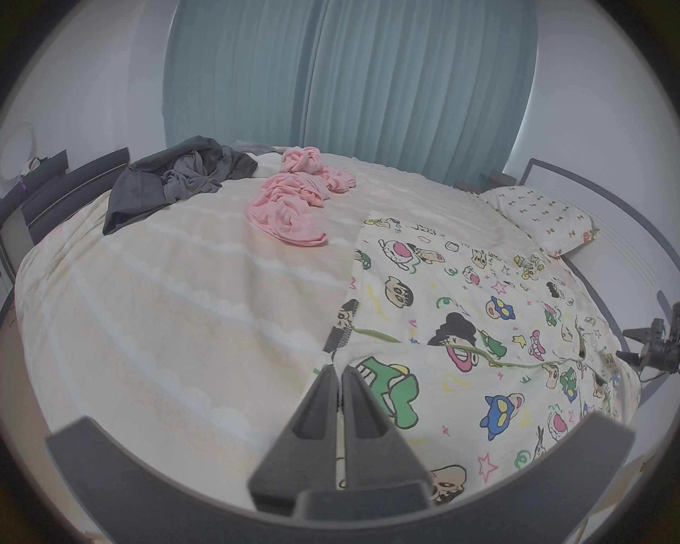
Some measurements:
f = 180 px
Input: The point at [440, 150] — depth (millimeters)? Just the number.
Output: 1137
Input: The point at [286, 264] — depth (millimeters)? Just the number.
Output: 210
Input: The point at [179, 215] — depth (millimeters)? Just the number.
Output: 256
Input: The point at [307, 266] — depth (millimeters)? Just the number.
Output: 211
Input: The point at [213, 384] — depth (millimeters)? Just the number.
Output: 101
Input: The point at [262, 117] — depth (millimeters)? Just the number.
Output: 1118
